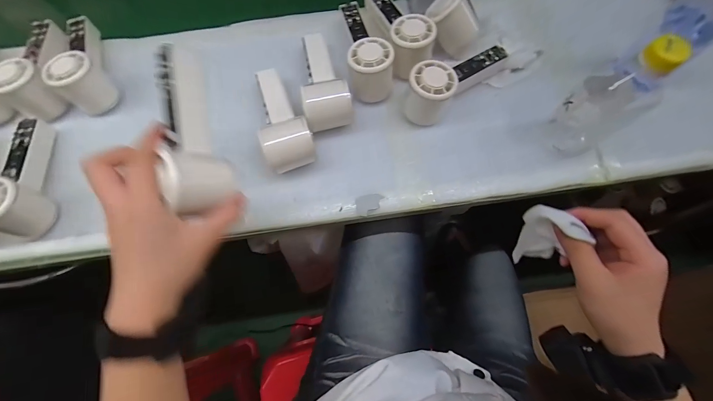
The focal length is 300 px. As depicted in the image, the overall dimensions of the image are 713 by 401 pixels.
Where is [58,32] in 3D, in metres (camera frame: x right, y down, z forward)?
(-0.429, -0.242, 0.438)

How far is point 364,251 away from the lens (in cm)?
43.1

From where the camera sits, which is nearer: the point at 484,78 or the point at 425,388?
the point at 425,388

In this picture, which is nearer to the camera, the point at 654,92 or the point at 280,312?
the point at 654,92

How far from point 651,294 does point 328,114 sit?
0.346 metres

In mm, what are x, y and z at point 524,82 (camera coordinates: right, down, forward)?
(237, -167, 429)

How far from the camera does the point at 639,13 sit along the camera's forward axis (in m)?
0.455

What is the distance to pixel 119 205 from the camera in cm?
22.0

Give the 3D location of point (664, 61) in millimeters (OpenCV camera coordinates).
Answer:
(262, -118, 259)

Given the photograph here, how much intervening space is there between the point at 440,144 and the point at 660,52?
0.698ft

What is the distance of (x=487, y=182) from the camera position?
381mm

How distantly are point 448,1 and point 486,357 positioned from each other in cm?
49.2

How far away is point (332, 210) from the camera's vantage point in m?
0.369

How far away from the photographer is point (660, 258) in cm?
24.0

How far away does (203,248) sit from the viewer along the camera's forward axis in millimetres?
241

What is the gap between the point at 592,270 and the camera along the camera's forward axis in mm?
260

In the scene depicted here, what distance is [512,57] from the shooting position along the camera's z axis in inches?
16.48

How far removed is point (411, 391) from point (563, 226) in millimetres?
223

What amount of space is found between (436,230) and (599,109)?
0.769m

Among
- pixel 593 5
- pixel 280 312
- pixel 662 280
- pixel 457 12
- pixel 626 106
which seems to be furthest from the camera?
pixel 280 312

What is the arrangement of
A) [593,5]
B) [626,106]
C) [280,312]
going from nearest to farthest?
[626,106] < [593,5] < [280,312]

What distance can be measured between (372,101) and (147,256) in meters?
0.315
